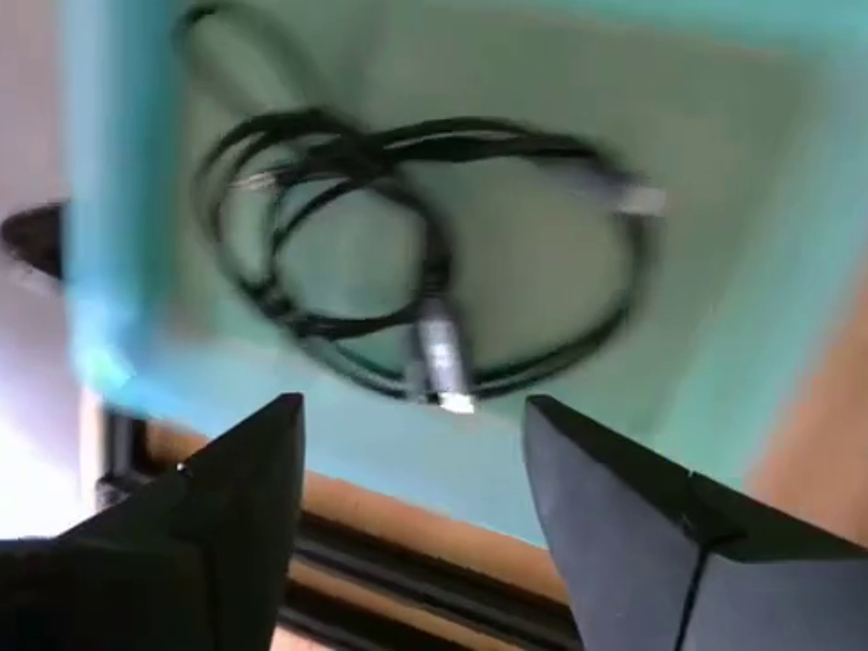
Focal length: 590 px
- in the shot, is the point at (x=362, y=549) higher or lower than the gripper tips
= lower
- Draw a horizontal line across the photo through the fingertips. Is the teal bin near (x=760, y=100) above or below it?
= above
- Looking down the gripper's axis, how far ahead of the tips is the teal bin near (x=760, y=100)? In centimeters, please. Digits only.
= 12.3
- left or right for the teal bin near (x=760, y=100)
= right
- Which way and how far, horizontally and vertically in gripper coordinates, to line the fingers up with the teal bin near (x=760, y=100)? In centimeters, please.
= 12.7 to the right and 6.2 up
